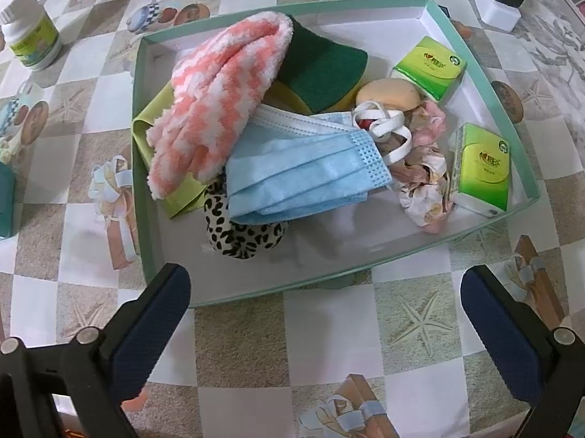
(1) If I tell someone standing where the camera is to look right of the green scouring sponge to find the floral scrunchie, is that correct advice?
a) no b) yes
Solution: b)
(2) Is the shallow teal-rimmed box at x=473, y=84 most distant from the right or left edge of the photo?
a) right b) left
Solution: b)
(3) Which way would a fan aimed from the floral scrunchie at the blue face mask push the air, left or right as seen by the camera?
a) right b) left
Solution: b)
